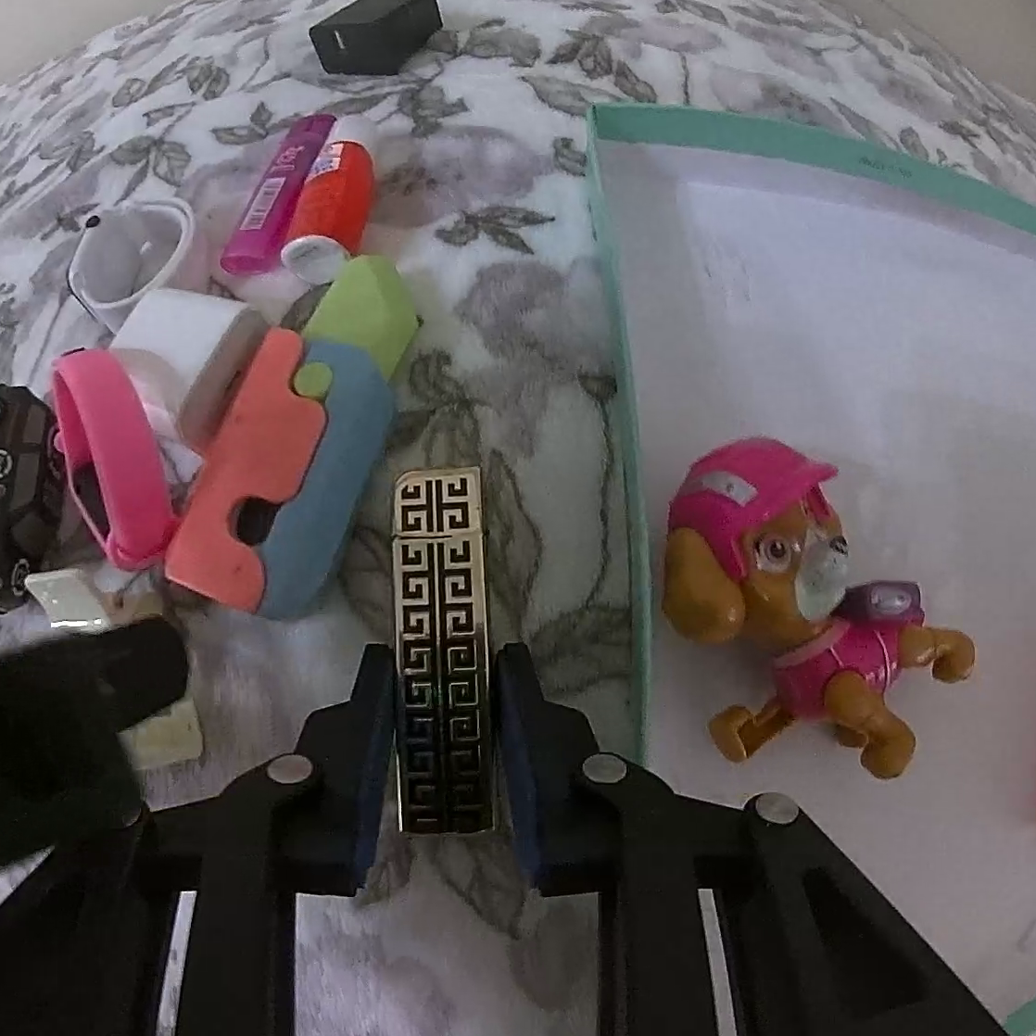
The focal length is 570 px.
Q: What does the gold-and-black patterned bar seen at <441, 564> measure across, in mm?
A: It measures about 20 millimetres.
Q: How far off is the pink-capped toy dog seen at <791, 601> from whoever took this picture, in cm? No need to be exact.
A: The camera is 9 centimetres from the pink-capped toy dog seen at <791, 601>.
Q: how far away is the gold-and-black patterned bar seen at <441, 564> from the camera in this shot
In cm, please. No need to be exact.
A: It's about 12 centimetres away.
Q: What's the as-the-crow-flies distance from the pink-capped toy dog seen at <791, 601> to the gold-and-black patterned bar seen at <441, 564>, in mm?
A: About 73 millimetres, straight-line.
